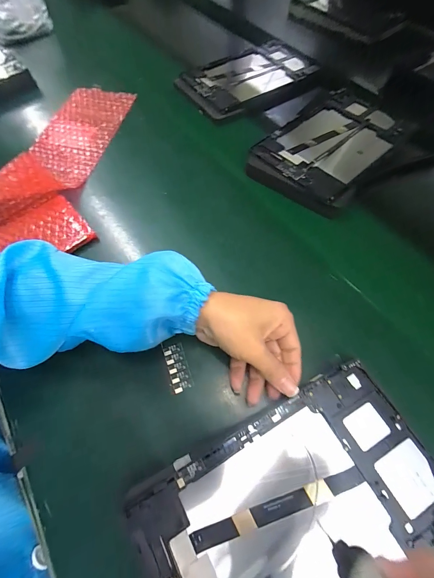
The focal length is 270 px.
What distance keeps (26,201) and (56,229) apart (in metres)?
0.057

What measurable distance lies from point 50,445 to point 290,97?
0.647 m

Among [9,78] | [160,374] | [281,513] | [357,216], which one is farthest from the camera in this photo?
[9,78]

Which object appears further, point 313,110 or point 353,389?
point 313,110

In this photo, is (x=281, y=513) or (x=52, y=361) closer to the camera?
(x=281, y=513)

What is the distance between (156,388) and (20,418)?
13.5 cm

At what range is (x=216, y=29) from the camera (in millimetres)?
894

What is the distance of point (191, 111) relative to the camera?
1.553 feet

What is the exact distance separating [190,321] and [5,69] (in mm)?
625

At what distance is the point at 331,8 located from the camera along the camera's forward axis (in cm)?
64.6

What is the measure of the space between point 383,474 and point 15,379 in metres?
0.353

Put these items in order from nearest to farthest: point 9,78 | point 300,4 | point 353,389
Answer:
point 353,389 → point 9,78 → point 300,4

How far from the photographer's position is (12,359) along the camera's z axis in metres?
0.254

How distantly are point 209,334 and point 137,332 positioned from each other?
0.061 m

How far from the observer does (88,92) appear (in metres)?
0.494

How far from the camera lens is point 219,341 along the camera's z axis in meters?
0.234

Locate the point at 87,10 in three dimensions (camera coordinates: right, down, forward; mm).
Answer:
(-388, -836, 813)

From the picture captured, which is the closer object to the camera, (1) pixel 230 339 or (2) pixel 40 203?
(1) pixel 230 339

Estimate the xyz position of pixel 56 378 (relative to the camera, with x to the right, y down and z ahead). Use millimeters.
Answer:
(-167, 94, 283)

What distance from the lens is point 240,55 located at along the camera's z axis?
1.771ft

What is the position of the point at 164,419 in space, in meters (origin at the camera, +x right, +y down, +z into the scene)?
(-0.051, 0.126, 0.262)

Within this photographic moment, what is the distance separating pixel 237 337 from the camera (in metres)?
0.231

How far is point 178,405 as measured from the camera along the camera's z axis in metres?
0.269
